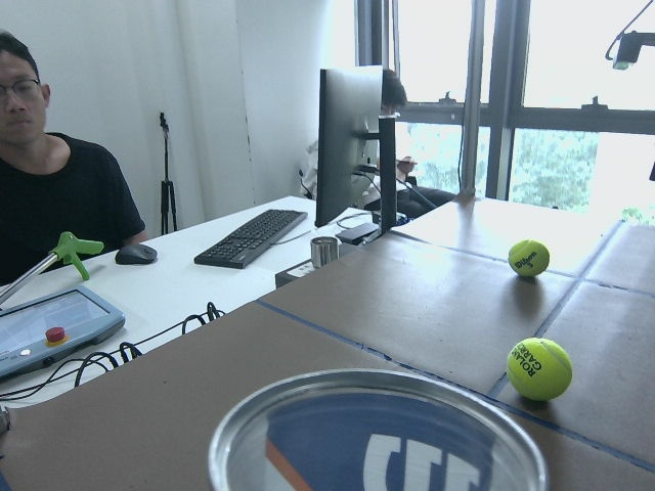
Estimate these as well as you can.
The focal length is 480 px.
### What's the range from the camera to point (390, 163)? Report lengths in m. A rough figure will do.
That's 1.16 metres.

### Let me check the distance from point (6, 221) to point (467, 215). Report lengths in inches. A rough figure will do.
That's roughly 47 inches.

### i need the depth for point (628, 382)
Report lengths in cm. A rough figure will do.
That's 56 centimetres.

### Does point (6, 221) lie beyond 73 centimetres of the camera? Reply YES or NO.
YES

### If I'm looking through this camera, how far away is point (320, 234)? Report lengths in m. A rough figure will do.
1.40 metres or so.

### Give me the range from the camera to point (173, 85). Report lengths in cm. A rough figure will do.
I'd say 250 centimetres.

